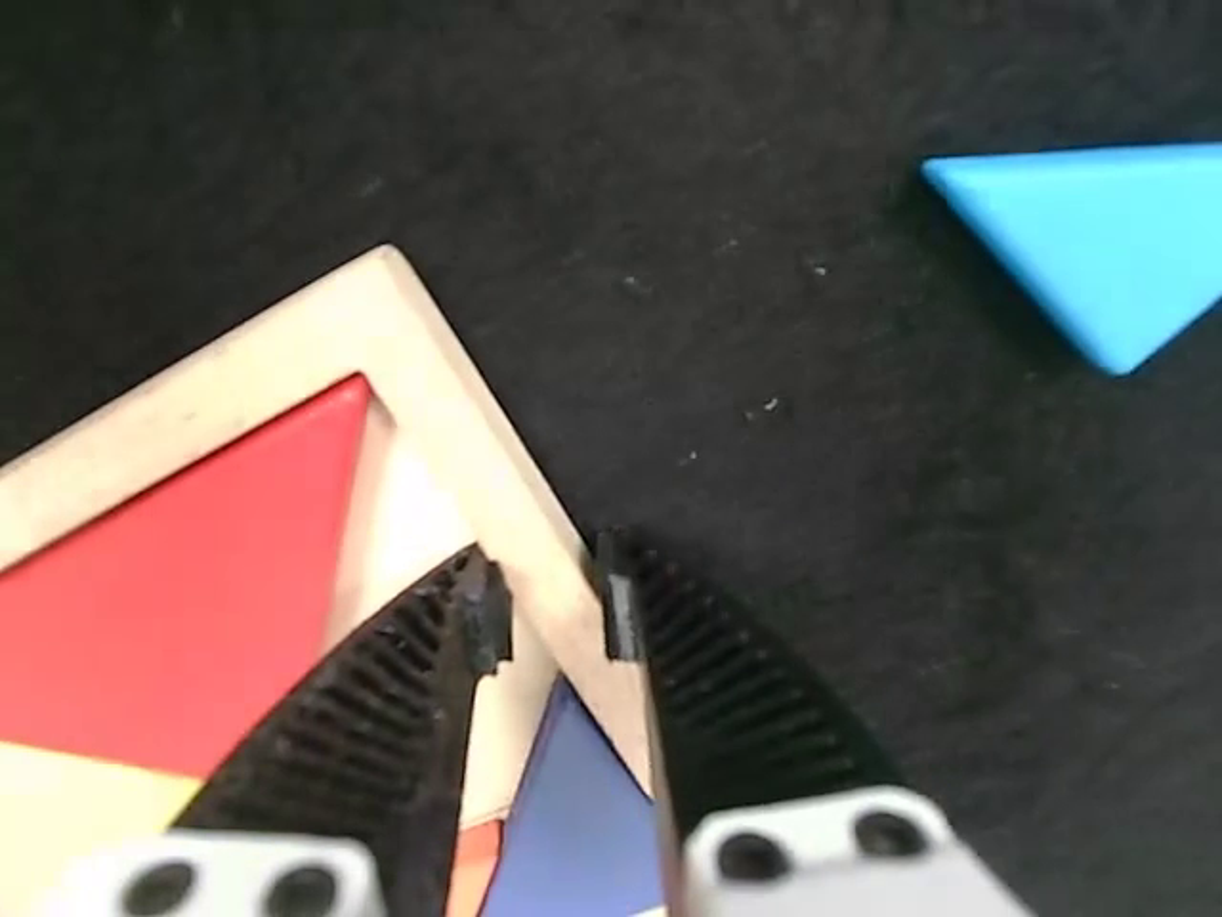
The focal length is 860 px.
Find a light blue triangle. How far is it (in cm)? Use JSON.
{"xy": [1110, 237], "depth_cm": 10.4}
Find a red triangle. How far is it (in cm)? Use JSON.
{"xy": [170, 572], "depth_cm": 12.3}
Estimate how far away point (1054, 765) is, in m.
0.149
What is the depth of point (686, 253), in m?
0.108
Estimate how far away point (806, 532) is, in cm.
12.6
